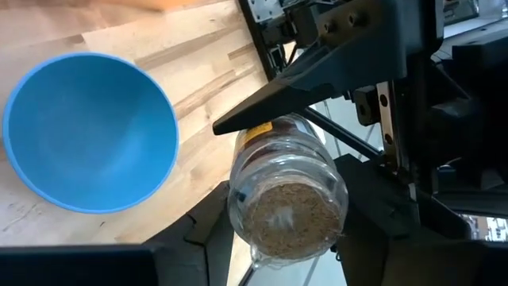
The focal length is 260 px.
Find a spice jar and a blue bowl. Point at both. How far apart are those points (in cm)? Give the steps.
Spice jar: pixel (288, 193), depth: about 7.2 cm
Blue bowl: pixel (90, 126), depth: about 28.3 cm
Offset across the image: about 19.6 cm
Depth offset = 28.3 - 7.2 = 21.1 cm
Total distance = sqrt(offset across the image^2 + depth offset^2) = sqrt(19.6^2 + 21.1^2) = 28.8 cm
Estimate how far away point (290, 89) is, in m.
0.101
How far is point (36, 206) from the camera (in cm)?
24.9
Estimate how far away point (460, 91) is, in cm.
10.0
